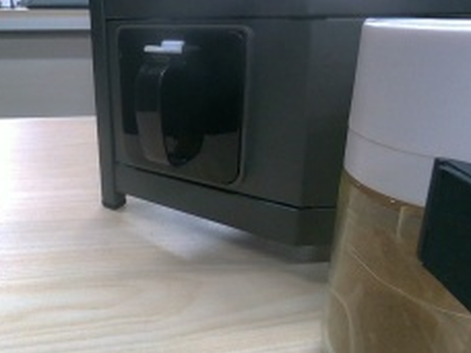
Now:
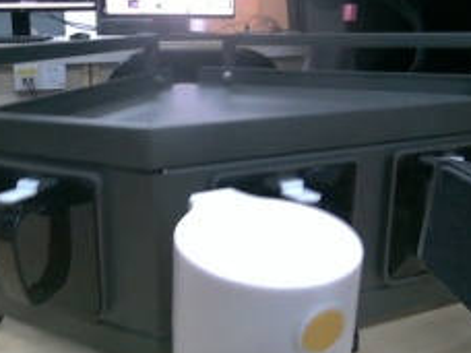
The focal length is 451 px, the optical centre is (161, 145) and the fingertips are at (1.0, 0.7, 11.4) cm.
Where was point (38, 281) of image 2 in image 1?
[175, 147]
